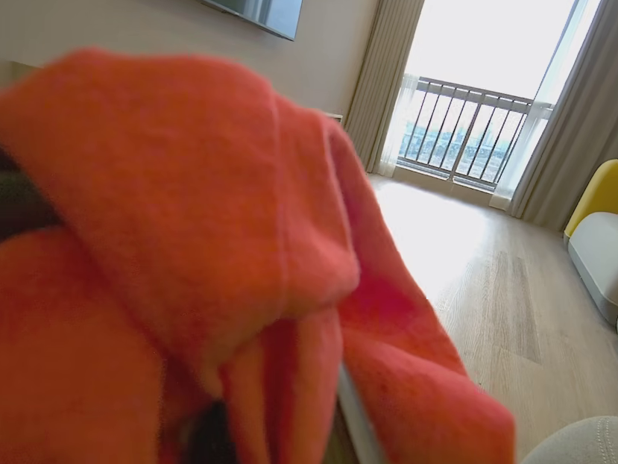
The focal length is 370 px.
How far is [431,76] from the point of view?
3546 millimetres

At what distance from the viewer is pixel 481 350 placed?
1.171 m

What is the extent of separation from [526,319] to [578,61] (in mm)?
2593

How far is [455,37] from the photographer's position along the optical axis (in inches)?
133.74

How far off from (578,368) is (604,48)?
285.5cm

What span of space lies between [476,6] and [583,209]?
200.1cm

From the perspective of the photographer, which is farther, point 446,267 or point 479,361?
point 446,267

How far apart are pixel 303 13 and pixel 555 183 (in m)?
2.441

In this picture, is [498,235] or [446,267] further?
[498,235]

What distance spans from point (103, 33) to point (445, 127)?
306.1 centimetres

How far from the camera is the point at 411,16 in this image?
10.686 ft

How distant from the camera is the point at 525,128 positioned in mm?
3338

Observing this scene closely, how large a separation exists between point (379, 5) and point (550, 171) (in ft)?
6.742

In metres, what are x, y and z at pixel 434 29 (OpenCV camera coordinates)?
(1.139, -1.845, 3.448)

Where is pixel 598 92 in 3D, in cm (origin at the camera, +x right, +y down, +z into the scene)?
(224.0, -107.6, 297.1)

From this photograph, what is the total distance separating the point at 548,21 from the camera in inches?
122.55

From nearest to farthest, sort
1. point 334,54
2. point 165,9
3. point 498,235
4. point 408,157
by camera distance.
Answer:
point 165,9 < point 498,235 < point 334,54 < point 408,157

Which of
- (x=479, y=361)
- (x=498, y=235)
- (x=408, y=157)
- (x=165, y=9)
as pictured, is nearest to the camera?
(x=479, y=361)

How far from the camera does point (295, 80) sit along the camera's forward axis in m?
2.672

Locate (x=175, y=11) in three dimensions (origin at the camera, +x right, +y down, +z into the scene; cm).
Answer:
(-59.2, -97.8, 159.7)

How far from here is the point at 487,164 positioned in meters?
3.515

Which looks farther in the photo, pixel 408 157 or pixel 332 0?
pixel 408 157

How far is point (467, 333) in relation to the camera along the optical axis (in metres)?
1.241
